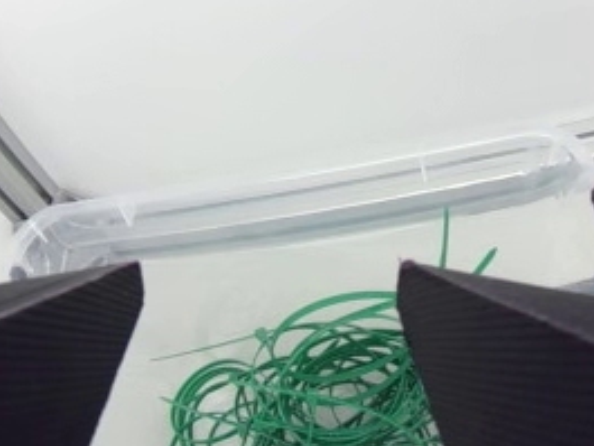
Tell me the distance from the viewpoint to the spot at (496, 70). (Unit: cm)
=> 32.6 cm.
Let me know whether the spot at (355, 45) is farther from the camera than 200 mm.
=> Yes.
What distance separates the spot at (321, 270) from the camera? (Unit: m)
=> 0.398 m.
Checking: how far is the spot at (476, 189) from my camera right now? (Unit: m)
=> 0.362 m.
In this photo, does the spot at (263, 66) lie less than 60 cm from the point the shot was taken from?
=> Yes.
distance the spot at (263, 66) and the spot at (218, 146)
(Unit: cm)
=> 8.6 cm.
